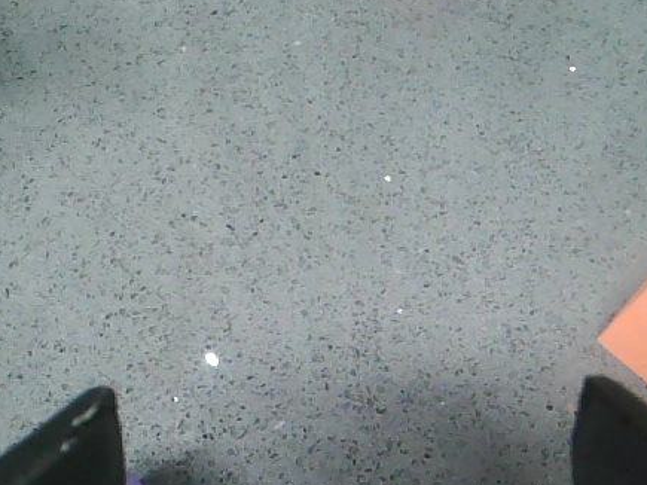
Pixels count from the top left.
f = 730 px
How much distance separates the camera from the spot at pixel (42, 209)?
roughly 34.3 centimetres
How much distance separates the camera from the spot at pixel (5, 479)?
roughly 8.7 centimetres
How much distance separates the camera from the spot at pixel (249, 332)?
roughly 31.8 centimetres
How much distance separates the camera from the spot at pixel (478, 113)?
roughly 37.0 centimetres
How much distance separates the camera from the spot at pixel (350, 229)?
roughly 34.0 centimetres
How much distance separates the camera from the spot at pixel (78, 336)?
roughly 31.6 centimetres
